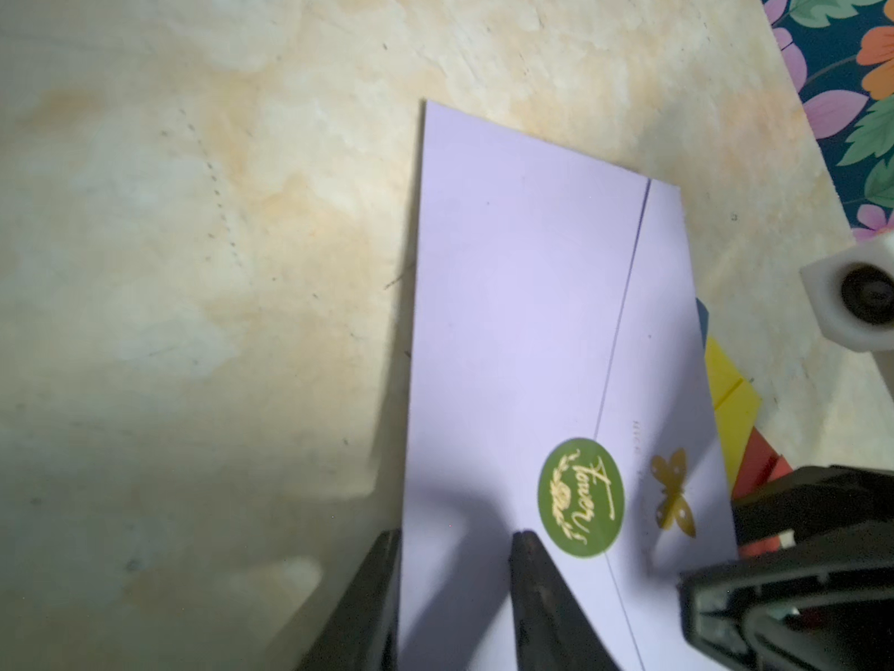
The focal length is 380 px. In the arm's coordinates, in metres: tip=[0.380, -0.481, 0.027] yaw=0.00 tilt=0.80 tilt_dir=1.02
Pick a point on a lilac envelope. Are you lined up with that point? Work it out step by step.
Lilac envelope: pixel (523, 291)
Spot straight below the gripper: (464, 549)
Gap right in the picture ≈ 0.021 m
Gap up in the picture ≈ 0.067 m
Picture right, in the arm's axes = (cos(yaw), sin(yaw)) = (cos(0.00), sin(0.00)) = (1.000, 0.000)
Picture up, in the arm's axes = (-sin(yaw), cos(yaw)) = (0.000, 1.000)
Move = gap right × picture right + gap up × picture up = 0.021 × (1.000, 0.000) + 0.067 × (0.000, 1.000) = (0.021, 0.067) m
Target = tip + move = (0.380, -0.481) + (0.021, 0.067) = (0.401, -0.414) m
Length of the move = √(0.021² + 0.067²) = 0.070 m
Lined up (within 0.02 m)? 0.070 ≥ 0.02, so no
